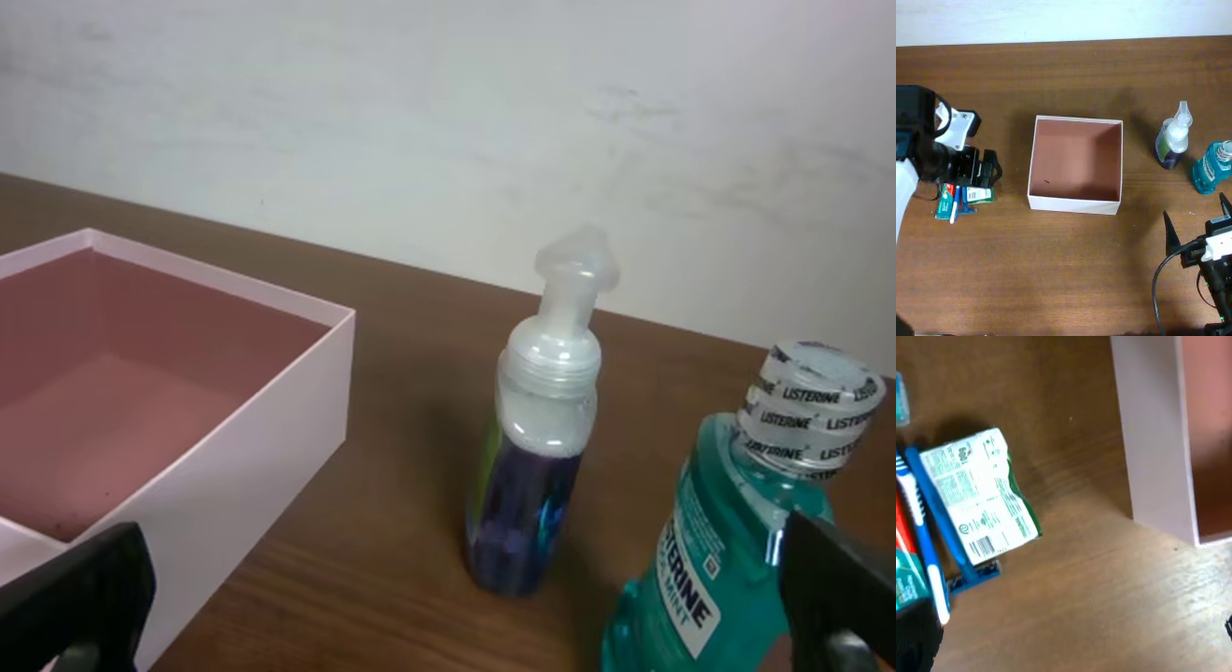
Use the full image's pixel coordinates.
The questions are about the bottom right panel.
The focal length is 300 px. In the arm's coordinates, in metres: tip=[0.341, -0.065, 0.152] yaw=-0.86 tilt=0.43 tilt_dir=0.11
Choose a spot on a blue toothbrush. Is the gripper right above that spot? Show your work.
Blue toothbrush: at (913, 513)
Spot straight below the gripper: (1040, 531)
Gap right in the image ≈ -0.090 m
Gap up in the image ≈ 0.012 m
Image right, in the arm's axes = (cos(yaw), sin(yaw)) = (cos(-0.86), sin(-0.86)) = (0.652, -0.758)
Image up, in the arm's axes = (-sin(yaw), cos(yaw)) = (0.758, 0.652)
Move = gap right · image right + gap up · image up = -0.090 · (0.652, -0.758) + 0.012 · (0.758, 0.652) = (-0.050, 0.076) m
Goal = tip + move = (0.341, -0.065) + (-0.050, 0.076) = (0.291, 0.011) m
Distance to move = √((-0.050)² + 0.076²) = 0.091 m
Lined up (within 0.02 m)? 0.091 ≥ 0.02, so no
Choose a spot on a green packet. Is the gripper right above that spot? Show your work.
Green packet: at (980, 495)
Spot straight below the gripper: (1040, 531)
Gap right in the image ≈ -0.041 m
Gap up in the image ≈ 0.027 m
Image right, in the arm's axes = (cos(yaw), sin(yaw)) = (cos(-0.86), sin(-0.86)) = (0.652, -0.758)
Image up, in the arm's axes = (-sin(yaw), cos(yaw)) = (0.758, 0.652)
Move = gap right · image right + gap up · image up = -0.041 · (0.652, -0.758) + 0.027 · (0.758, 0.652) = (-0.006, 0.049) m
Goal = tip + move = (0.341, -0.065) + (-0.006, 0.049) = (0.335, -0.016) m
Distance to move = √((-0.006)² + 0.049²) = 0.049 m
Lined up (within 0.02 m)? 0.049 ≥ 0.02, so no
